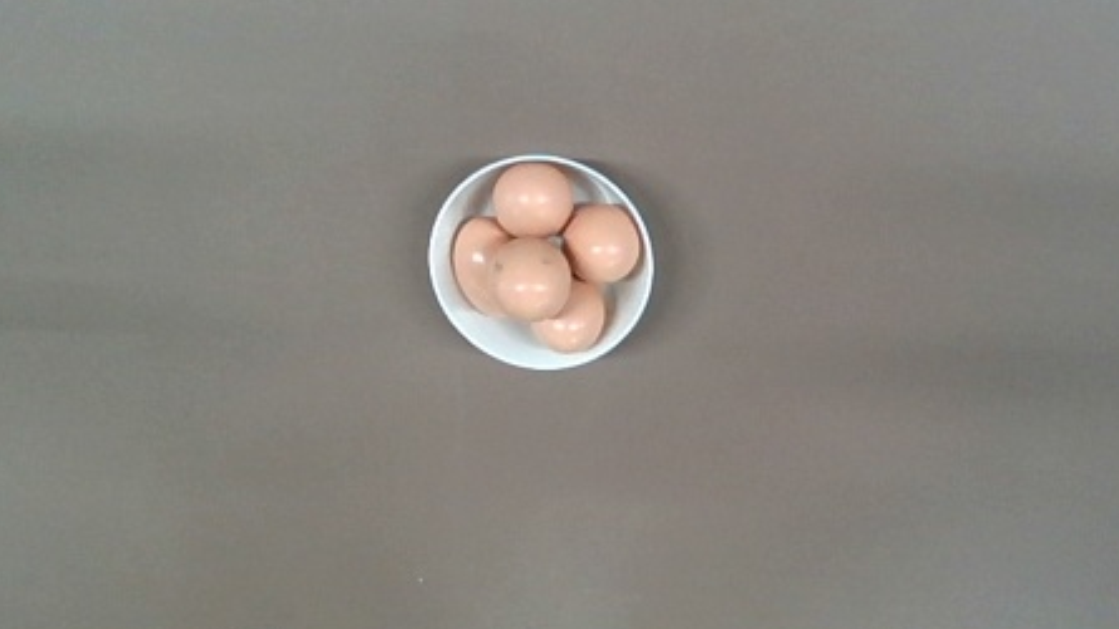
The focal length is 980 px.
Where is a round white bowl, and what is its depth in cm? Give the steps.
Pixel: (509, 340)
Opposite edges: (428, 261), (652, 261)
Apparent span = 652 - 428 = 224 px
True span ~ 12.1 cm
Depth = focal length * true span / apparent span = 980 * 12.1 / 224 = 52.9 cm
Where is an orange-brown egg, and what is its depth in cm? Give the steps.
Pixel: (531, 189)
Opposite edges: (494, 200), (572, 200)
Apparent span = 572 - 494 = 78 px
True span ~ 4.0 cm
Depth = focal length * true span / apparent span = 980 * 4.0 / 78 = 50.3 cm
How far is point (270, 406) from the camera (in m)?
0.605
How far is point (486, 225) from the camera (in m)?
0.529
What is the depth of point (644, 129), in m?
0.537
